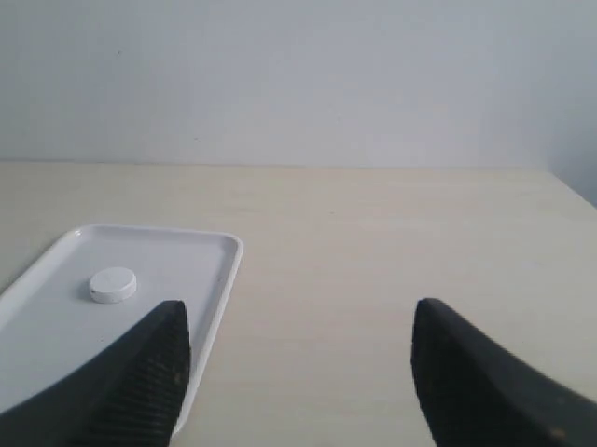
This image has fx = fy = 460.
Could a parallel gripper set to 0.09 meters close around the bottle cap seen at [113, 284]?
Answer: yes
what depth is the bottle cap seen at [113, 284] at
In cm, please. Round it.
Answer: about 42 centimeters
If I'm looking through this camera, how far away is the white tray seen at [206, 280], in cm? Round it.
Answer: about 45 centimeters
